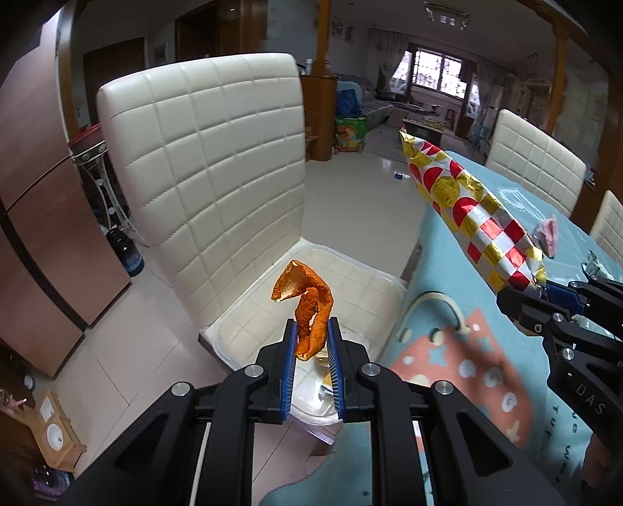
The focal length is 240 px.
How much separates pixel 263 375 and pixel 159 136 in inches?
12.33

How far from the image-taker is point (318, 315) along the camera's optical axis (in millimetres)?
122

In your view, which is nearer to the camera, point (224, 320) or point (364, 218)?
point (224, 320)

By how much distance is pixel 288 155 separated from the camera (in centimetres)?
46.5

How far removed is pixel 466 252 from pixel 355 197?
5.543 feet

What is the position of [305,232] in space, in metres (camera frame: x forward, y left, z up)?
(1.437, 0.039, 0.196)

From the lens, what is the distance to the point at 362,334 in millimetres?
472

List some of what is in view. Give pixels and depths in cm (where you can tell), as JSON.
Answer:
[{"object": "wrapper", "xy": [467, 198], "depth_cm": 13.2}, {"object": "clear plastic bin", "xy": [351, 260]}, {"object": "curled orange peel", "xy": [308, 302], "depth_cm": 12.4}]

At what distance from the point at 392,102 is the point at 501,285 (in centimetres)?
540.9

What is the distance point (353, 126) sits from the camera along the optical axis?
2.205 metres

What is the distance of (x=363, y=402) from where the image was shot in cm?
6.5

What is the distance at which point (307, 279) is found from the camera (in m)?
0.132

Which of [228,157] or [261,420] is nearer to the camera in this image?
[261,420]

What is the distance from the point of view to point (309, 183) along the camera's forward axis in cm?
185.0

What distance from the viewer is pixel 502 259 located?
0.112 m

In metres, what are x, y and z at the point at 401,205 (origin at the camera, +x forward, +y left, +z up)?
(1.721, -0.693, 0.456)

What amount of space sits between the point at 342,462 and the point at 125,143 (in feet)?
1.250

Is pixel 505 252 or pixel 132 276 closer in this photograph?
pixel 505 252
